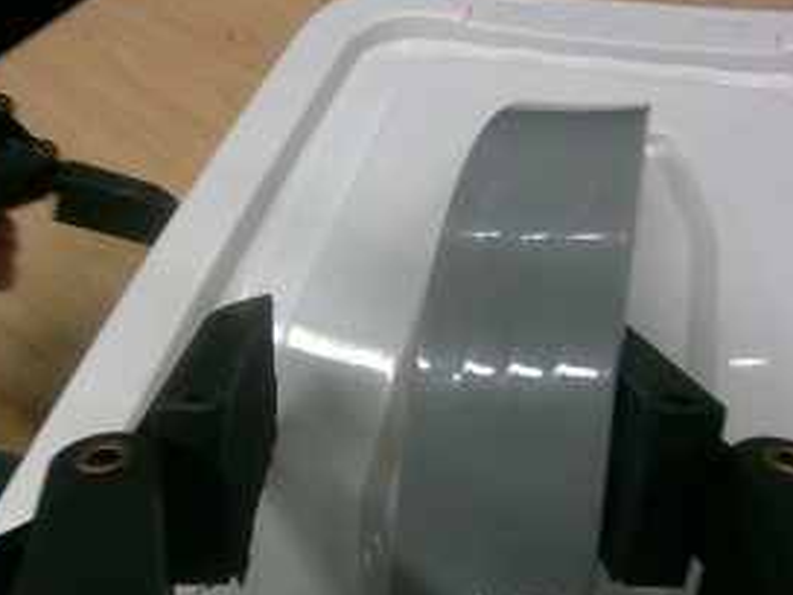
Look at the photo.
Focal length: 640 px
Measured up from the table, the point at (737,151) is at 11 cm.
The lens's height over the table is 24 cm.
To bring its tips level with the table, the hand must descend 14 cm.
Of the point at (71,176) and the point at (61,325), the point at (61,325) is lower.
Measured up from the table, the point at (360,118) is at 12 cm.
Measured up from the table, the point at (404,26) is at 12 cm.
